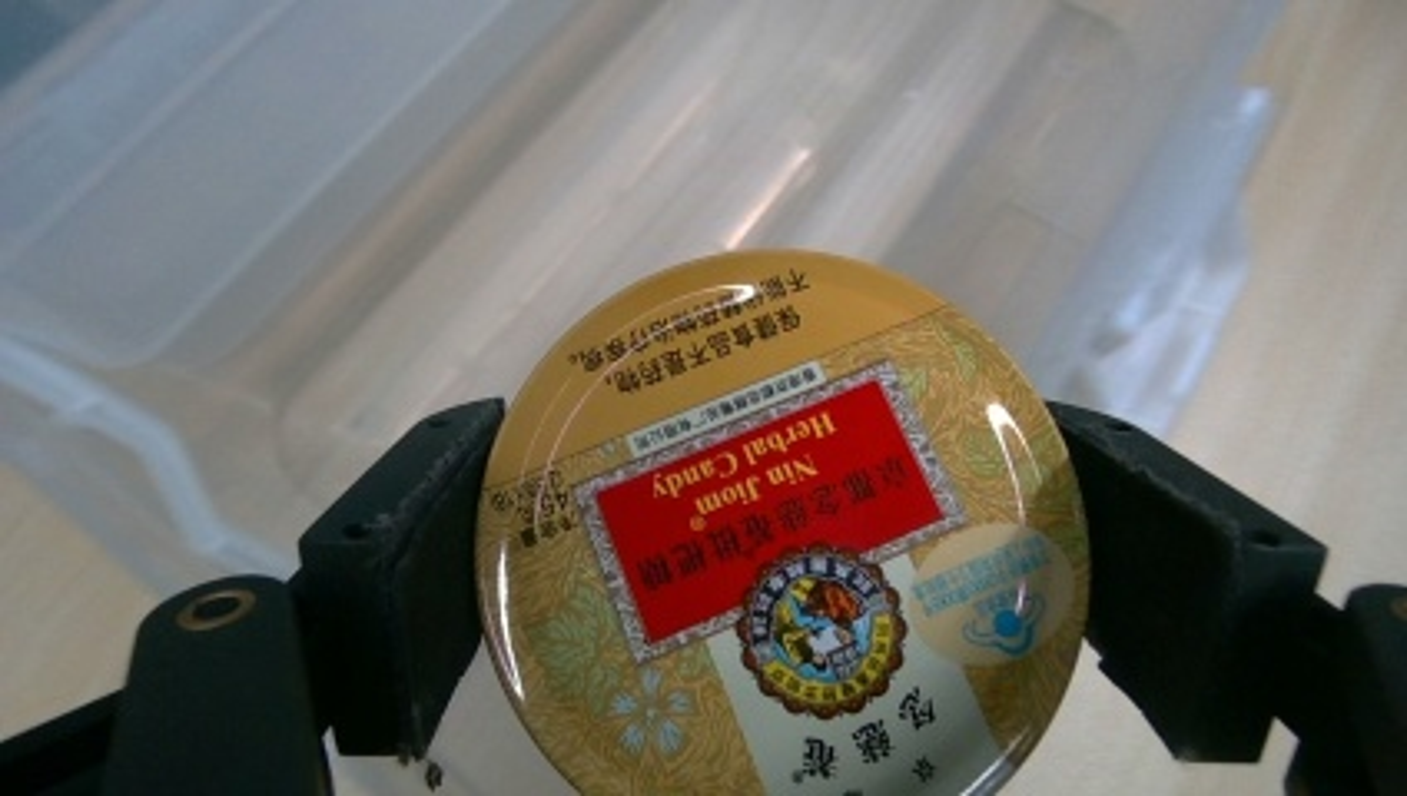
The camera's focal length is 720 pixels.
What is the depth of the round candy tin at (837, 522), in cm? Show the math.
Physical size ~ 6.6 cm
Edge pixels: (479, 522), (1080, 522)
Size in the image = 1080 - 479 = 601 px
Depth = focal length * physical size / size in the image = 720 * 6.6 / 601 = 7.9 cm
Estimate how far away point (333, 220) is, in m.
0.253
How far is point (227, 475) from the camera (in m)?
0.224
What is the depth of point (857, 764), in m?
0.073
